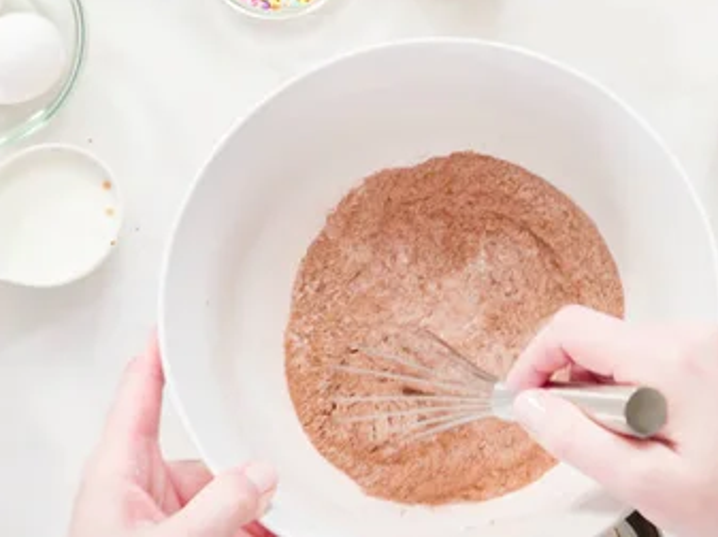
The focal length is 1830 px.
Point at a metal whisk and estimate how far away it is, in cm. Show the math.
Location: (471, 391)
Opposite edges: (335, 369), (663, 412)
Span in the image = sqrt((663 - 335)^2 + (412 - 369)^2) = 331 px
Physical span ≈ 17.0 cm
Depth = focal length * physical span / span in the image = 1830 * 17.0 / 331 = 94.0 cm
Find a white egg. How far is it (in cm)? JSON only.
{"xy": [15, 58], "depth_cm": 96.0}
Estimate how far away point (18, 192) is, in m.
0.981
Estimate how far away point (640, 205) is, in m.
0.942
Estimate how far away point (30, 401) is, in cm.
98.9
